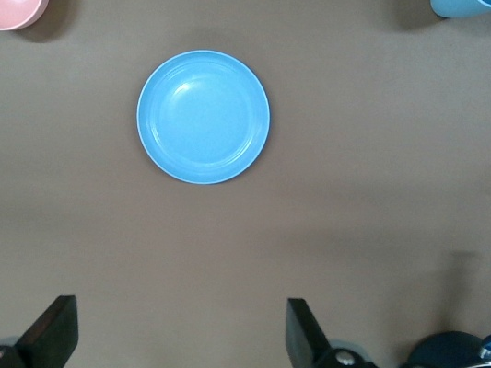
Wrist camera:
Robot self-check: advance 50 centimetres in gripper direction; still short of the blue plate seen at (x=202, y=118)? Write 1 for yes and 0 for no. 0
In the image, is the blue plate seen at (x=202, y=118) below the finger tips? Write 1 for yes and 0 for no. 0
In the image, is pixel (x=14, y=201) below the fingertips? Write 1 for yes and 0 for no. 0
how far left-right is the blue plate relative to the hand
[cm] right 0.5 centimetres
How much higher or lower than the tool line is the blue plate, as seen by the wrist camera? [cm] up 10.5 centimetres
